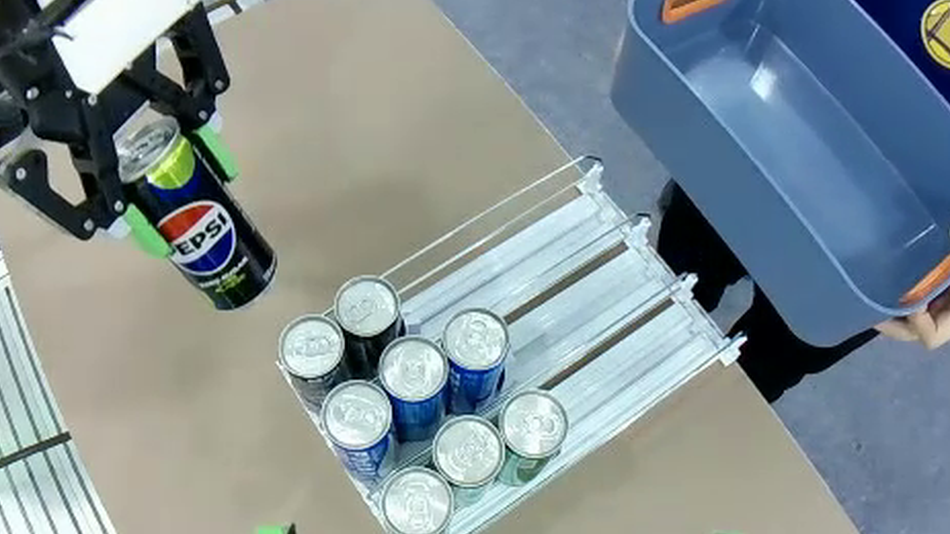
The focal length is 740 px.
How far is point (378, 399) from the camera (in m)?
0.53
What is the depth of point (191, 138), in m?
0.37
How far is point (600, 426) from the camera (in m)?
0.68
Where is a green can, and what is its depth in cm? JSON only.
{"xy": [532, 422], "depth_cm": 53.7}
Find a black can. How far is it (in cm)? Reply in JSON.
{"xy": [175, 189], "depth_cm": 35.3}
